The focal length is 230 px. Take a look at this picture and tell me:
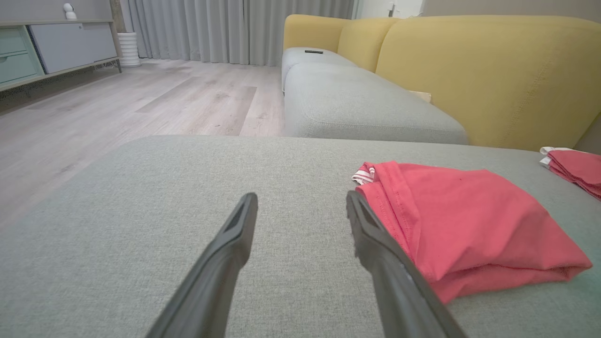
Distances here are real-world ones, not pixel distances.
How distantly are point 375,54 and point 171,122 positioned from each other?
1.42 meters

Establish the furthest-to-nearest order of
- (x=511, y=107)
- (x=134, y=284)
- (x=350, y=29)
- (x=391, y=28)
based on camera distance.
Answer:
(x=350, y=29) → (x=391, y=28) → (x=511, y=107) → (x=134, y=284)

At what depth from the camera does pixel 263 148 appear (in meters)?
0.40

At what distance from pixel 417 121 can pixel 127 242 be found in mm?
752

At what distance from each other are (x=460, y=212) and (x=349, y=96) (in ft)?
2.11

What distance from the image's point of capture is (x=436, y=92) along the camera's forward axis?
94.1 centimetres

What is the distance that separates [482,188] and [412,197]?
93 mm

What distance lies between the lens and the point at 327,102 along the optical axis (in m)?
0.74

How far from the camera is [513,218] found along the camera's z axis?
8.41 inches

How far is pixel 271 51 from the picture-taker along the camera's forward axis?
11.173 feet

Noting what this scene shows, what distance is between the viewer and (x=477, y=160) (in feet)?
1.35

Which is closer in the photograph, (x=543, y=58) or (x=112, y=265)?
(x=112, y=265)

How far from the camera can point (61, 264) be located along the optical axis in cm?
19.4

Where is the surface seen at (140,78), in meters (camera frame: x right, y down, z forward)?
(-1.604, -1.010, 2.250)

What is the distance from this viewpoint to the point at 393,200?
0.23 m

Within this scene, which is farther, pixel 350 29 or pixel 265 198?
pixel 350 29

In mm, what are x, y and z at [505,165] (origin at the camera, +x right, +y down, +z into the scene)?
(378, -25, 409)

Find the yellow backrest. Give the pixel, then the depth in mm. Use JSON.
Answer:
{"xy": [493, 70], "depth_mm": 685}
